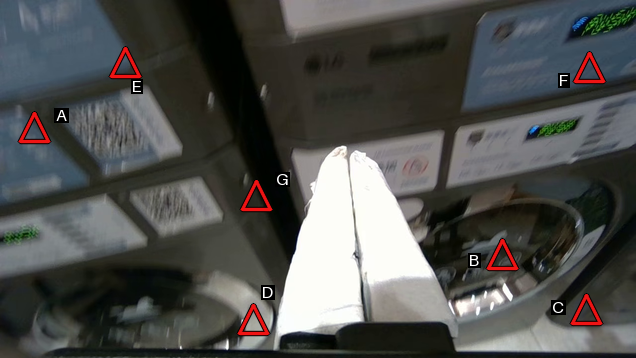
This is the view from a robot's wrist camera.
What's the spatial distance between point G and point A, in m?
approximately 0.265 m
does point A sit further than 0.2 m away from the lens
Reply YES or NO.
YES
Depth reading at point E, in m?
approximately 0.302 m
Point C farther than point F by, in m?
approximately 0.609 m
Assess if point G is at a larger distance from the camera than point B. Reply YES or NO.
NO
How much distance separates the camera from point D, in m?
approximately 0.731 m
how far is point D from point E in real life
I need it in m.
approximately 0.601 m
